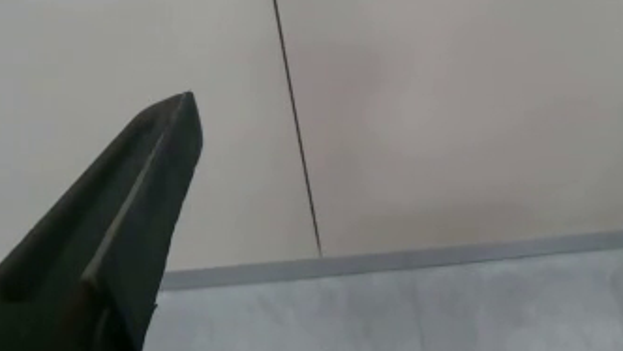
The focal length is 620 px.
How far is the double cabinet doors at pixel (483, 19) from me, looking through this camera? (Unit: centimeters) Its depth is about 54.4 cm.
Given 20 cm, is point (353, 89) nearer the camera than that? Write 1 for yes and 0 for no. 0
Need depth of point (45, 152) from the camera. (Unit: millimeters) Estimated at 654 mm.
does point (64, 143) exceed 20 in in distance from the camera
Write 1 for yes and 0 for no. 1
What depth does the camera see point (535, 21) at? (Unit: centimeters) I'd estimate 54.5 cm.
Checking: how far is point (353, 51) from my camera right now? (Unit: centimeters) Around 56.9 cm.
